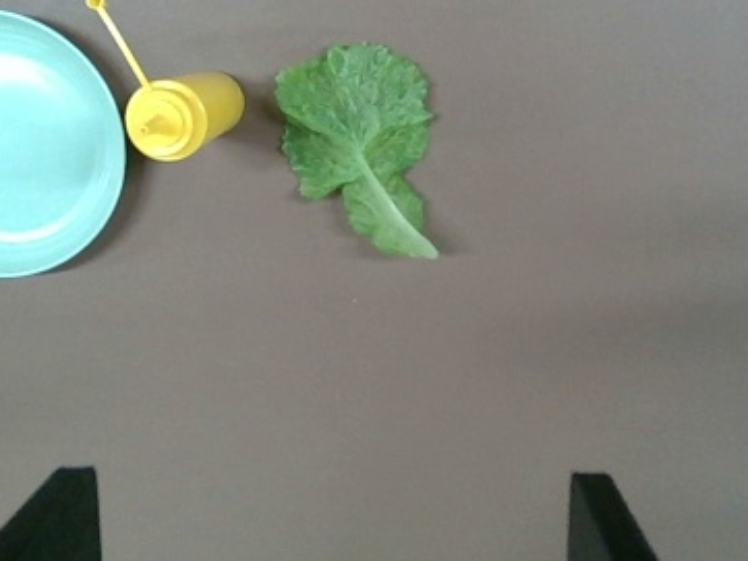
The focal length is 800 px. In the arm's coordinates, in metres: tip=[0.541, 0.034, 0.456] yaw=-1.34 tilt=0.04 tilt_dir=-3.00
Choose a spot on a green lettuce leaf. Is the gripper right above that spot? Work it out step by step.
Green lettuce leaf: at (359, 135)
Where the gripper would land: (375, 190)
Error right in the image: about -0.011 m
Error up in the image: about 0.041 m
Image right, in the arm's axes = (cos(yaw), sin(yaw)) = (cos(-1.34), sin(-1.34)) = (0.229, -0.973)
Image up, in the arm's axes = (-sin(yaw), cos(yaw)) = (0.973, 0.229)
Move = error right * image right + error up * image up = -0.011 * (0.229, -0.973) + 0.041 * (0.973, 0.229) = (0.037, 0.020) m
Goal = tip + move = (0.541, 0.034) + (0.037, 0.020) = (0.578, 0.054) m
Length of the move = sqrt(0.037^2 + 0.020^2) = 0.042 m
Lined up (within 0.02 m)? 0.042 >= 0.02, so no
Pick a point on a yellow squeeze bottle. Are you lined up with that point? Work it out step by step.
Yellow squeeze bottle: at (185, 114)
Where the gripper would land: (375, 190)
Error right in the image: about -0.105 m
Error up in the image: about 0.064 m
Image right, in the arm's axes = (cos(yaw), sin(yaw)) = (cos(-1.34), sin(-1.34)) = (0.229, -0.973)
Image up, in the arm's axes = (-sin(yaw), cos(yaw)) = (0.973, 0.229)
Move = error right * image right + error up * image up = -0.105 * (0.229, -0.973) + 0.064 * (0.973, 0.229) = (0.038, 0.117) m
Goal = tip + move = (0.541, 0.034) + (0.038, 0.117) = (0.579, 0.151) m
Length of the move = sqrt(0.038^2 + 0.117^2) = 0.123 m
Lined up (within 0.02 m)? 0.123 >= 0.02, so no
